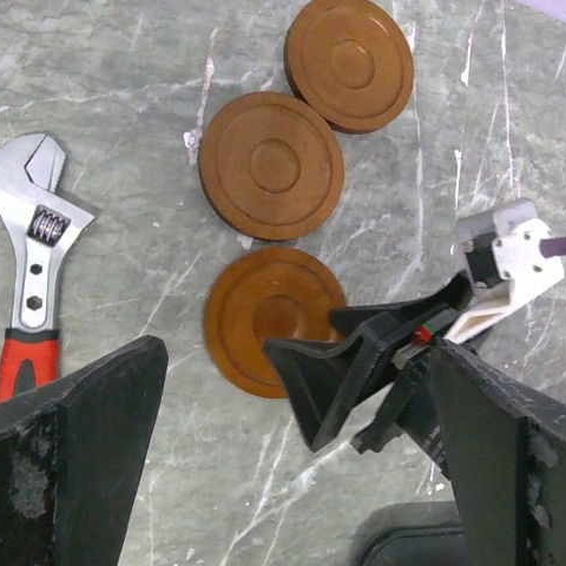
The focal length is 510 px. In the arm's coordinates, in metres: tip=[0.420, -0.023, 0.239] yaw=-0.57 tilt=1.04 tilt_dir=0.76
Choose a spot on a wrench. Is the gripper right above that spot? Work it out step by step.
Wrench: pixel (44, 221)
Spot straight below the gripper: (186, 341)
Gap right in the picture ~ -0.091 m
Gap up in the picture ~ 0.073 m
Picture right, in the arm's axes = (cos(yaw), sin(yaw)) = (cos(-0.57), sin(-0.57)) = (0.842, -0.540)
Picture up, in the arm's axes = (-sin(yaw), cos(yaw)) = (0.540, 0.842)
Move = gap right * picture right + gap up * picture up = -0.091 * (0.842, -0.540) + 0.073 * (0.540, 0.842) = (-0.037, 0.111) m
Goal = tip + move = (0.420, -0.023) + (-0.037, 0.111) = (0.383, 0.088) m
Distance to move = sqrt((-0.037)**2 + 0.111**2) = 0.117 m
Lined up (within 0.02 m)? 0.117 >= 0.02, so no
